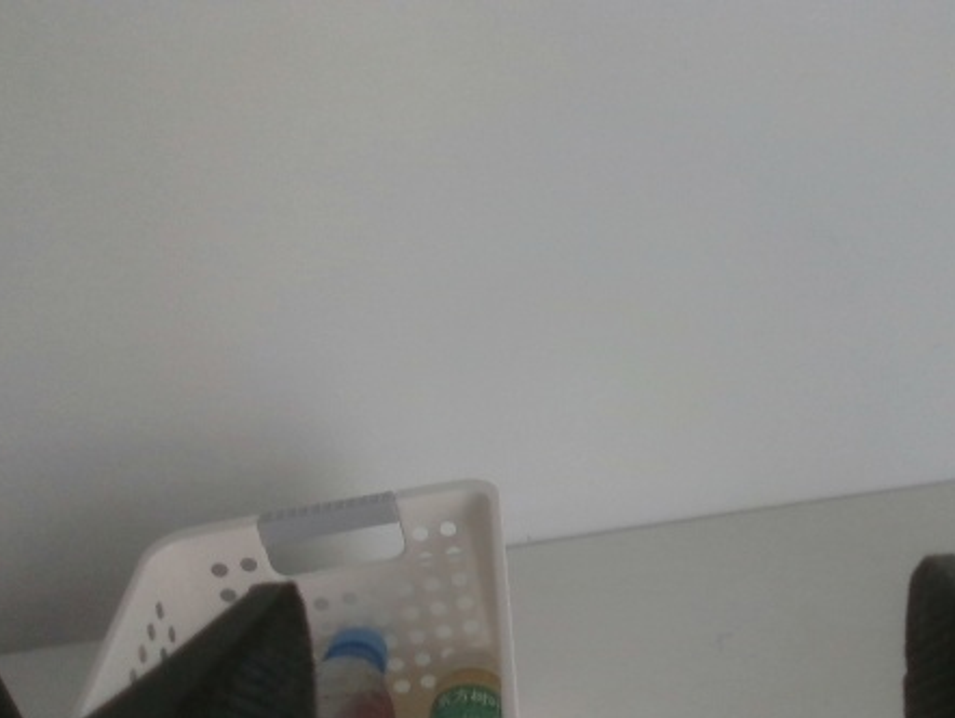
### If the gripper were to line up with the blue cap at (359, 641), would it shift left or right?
left

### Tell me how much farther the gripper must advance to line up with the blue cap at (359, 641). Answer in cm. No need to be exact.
33 centimetres

